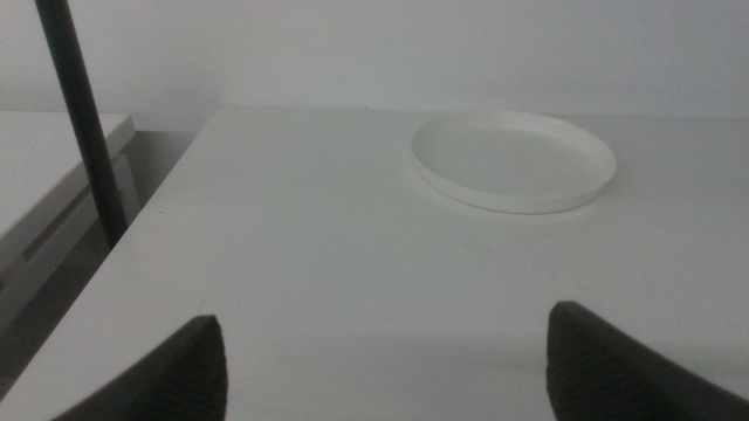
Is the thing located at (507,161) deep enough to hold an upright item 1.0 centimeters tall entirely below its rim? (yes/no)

Yes

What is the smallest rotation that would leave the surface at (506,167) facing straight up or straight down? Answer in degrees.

0

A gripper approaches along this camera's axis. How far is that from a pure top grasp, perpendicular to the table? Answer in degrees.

58

